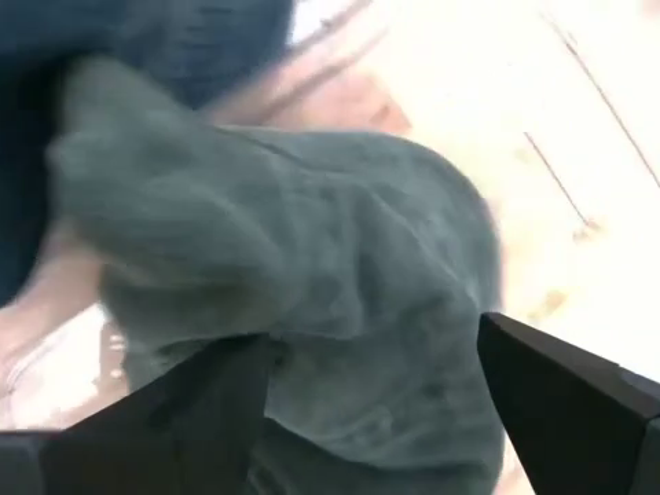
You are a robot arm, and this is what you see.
If I'm looking through this camera, how far away is the spot at pixel (169, 440)?
Approximately 5.7 centimetres

What distance is there between the spot at pixel (169, 440) and the spot at pixel (563, 200)?
Approximately 27.7 centimetres

Which object lies further away from the lens, the spot at pixel (563, 200) or the spot at pixel (521, 381)?
The spot at pixel (563, 200)

